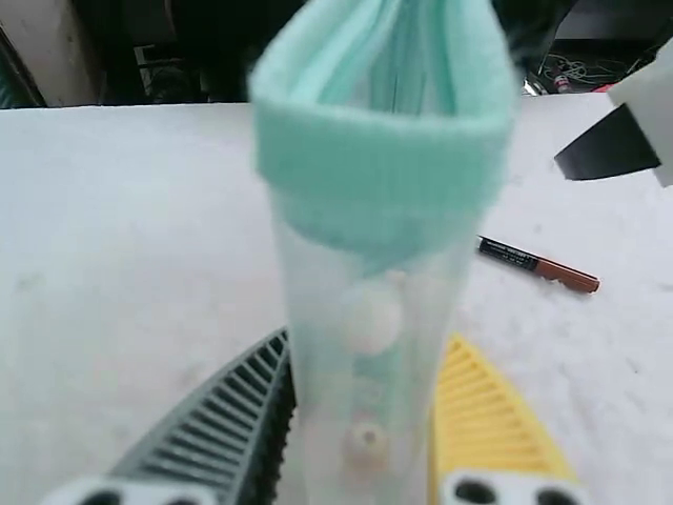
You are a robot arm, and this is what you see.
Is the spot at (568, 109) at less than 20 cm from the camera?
no

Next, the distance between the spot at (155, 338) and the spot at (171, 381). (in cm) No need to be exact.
3 cm

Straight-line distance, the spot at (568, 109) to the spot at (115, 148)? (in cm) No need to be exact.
42 cm

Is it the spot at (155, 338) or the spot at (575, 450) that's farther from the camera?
the spot at (155, 338)

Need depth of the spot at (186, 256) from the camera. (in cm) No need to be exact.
33 cm

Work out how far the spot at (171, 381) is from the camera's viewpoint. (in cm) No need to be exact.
26 cm

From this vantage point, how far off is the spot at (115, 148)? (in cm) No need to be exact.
41 cm

